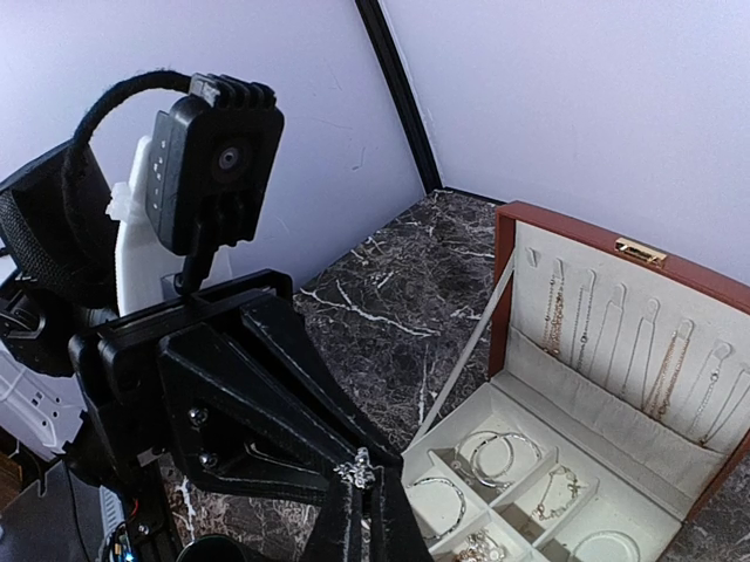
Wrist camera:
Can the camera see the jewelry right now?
Yes.
